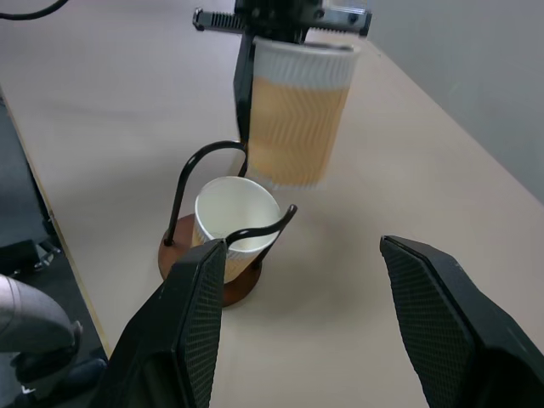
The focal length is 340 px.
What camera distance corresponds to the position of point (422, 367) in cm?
7.7

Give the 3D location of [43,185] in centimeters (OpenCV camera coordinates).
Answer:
(-22.5, -1.9, 33.2)

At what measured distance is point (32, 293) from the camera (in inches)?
19.25

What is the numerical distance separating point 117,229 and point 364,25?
0.279 meters

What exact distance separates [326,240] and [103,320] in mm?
255

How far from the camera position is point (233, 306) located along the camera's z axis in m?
0.325

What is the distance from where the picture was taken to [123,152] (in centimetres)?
38.7

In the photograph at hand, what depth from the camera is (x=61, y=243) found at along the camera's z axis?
307 mm

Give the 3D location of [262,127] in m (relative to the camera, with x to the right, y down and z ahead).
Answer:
(-0.004, -0.050, 0.218)

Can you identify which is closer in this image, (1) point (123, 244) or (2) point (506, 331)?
(2) point (506, 331)

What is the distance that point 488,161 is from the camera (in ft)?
2.327

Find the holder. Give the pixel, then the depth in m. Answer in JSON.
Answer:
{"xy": [234, 285], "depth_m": 0.330}

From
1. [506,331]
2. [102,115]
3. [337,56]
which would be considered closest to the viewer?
[506,331]

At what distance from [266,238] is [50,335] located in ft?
1.615

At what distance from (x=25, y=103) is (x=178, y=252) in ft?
0.846

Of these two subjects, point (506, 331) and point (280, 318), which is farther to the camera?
point (280, 318)

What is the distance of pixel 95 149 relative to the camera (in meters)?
0.378

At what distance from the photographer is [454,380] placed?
0.065m
